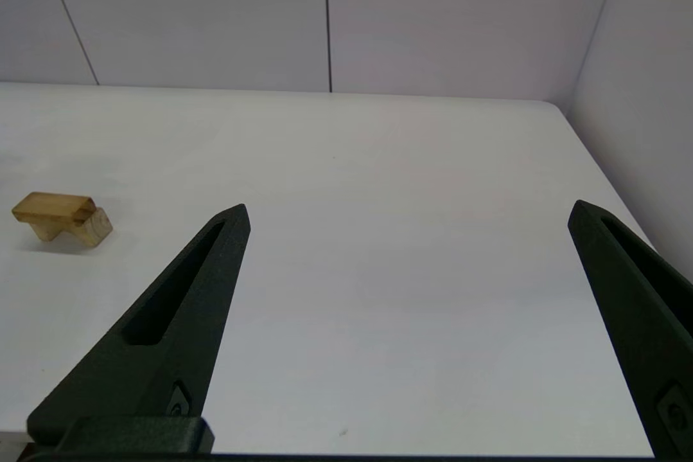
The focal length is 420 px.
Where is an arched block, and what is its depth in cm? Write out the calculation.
Location: (89, 230)
Endpoints: (13, 212), (111, 224)
Size in pixels = √((111 − 13)² + (224 − 212)²) = 99 px
Actual size ≈ 9.4 cm
Distance from the camera = focal length × actual size ÷ size in pixels = 420 × 9.4 ÷ 99 = 39.9 cm
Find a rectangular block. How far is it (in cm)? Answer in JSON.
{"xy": [54, 206], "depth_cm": 40.6}
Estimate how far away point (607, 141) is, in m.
0.555
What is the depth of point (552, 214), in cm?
47.2
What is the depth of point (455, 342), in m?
0.343
